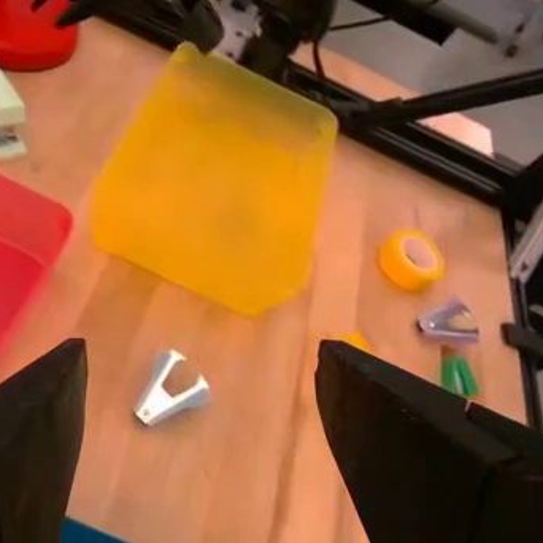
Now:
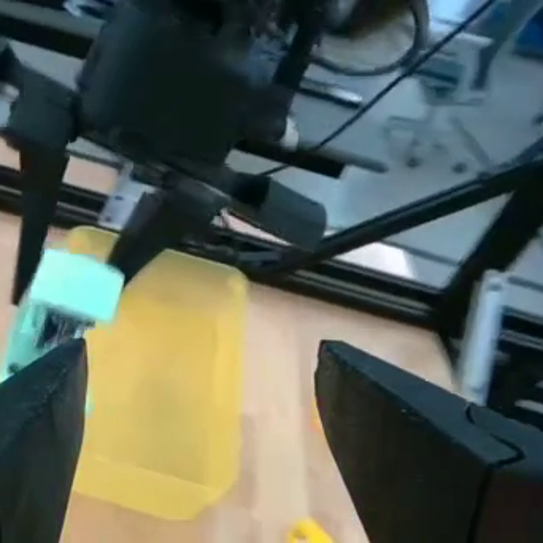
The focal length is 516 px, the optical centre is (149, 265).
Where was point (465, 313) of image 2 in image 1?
[539, 196]
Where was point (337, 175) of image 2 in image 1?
[441, 39]
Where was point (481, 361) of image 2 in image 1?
[537, 247]
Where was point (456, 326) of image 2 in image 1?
[525, 211]
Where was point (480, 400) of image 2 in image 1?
[526, 277]
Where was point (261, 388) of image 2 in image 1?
[329, 226]
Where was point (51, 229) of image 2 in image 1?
[148, 44]
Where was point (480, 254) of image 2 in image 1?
out of view
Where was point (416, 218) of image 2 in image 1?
[525, 88]
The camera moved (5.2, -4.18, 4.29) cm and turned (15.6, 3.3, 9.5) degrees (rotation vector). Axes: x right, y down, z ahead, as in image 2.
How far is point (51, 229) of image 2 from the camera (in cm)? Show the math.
Match in image 1: (148, 44)
Lens distortion: small
Corrected for the turn = (148, 44) rotated by (-15.6, -3.3, -9.5) degrees = (97, 201)
Disparity in x = 97 − 51 = 46 px
Pixels from centre = 97 − 149 = -52 px
Depth = (focal length × move right − pixels from centre × move ahead) / disparity = (516 × 5.2 − (-52) × 4.29) / 46 = (2683.2 − (-223.08)) / 46 = 2906.28 / 46 = 63.2 cm
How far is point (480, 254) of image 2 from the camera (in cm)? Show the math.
Match in image 1: out of view, so can't triangulate
Depth ≈ 57.5 cm
